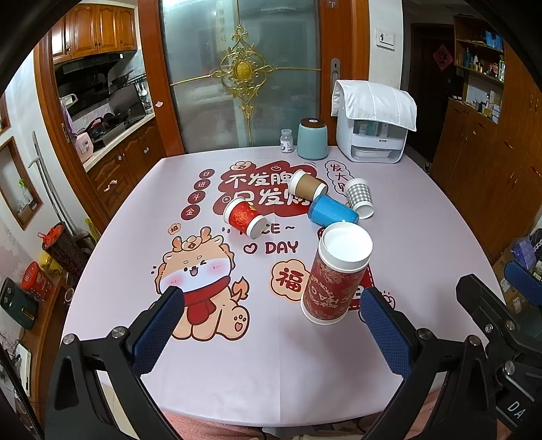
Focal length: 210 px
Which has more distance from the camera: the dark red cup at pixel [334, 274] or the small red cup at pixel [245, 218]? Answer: The small red cup.
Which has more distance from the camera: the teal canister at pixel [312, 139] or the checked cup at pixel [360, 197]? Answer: The teal canister.
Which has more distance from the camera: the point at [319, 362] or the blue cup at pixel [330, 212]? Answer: The blue cup at pixel [330, 212].
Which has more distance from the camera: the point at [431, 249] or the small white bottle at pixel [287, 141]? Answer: The small white bottle at pixel [287, 141].
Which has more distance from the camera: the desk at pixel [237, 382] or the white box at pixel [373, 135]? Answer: The white box.
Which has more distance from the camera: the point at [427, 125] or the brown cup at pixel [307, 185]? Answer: The point at [427, 125].
